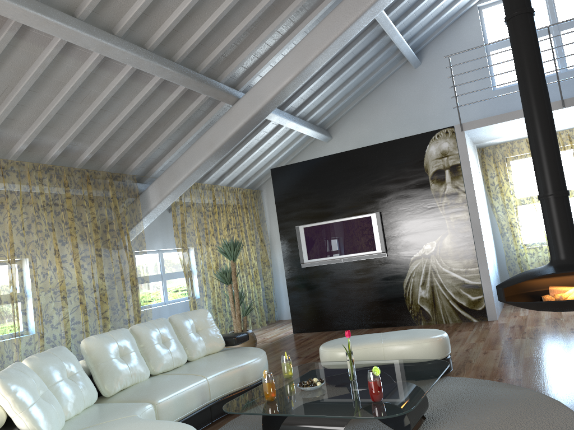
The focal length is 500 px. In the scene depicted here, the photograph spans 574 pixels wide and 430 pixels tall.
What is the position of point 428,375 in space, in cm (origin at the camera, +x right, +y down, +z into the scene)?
(88, 100, 309)

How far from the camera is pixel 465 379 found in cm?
391

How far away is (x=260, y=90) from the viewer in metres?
6.16

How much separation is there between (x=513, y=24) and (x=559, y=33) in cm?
414

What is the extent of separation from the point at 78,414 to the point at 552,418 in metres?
2.82

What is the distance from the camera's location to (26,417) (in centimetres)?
243

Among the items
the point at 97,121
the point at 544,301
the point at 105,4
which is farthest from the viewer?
the point at 97,121

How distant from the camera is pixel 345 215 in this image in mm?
7329

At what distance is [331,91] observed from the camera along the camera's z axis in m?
8.16

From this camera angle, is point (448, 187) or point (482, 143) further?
point (482, 143)

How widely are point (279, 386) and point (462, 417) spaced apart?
1174 mm

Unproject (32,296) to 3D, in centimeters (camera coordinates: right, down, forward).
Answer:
(-484, 155, 945)

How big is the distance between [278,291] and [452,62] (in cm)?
519

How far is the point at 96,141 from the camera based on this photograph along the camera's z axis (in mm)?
5885

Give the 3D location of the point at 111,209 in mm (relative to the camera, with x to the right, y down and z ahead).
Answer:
(-4033, -135, 11409)

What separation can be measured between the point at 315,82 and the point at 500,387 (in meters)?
5.17

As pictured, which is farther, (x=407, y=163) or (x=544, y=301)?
(x=407, y=163)

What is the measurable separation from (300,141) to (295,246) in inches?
95.4

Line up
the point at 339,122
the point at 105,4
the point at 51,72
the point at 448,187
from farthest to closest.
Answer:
the point at 339,122 > the point at 448,187 > the point at 51,72 > the point at 105,4

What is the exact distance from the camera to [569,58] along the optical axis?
7640mm

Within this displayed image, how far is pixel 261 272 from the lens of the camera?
16585mm

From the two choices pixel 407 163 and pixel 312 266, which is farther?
pixel 312 266

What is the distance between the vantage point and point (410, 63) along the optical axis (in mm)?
8287
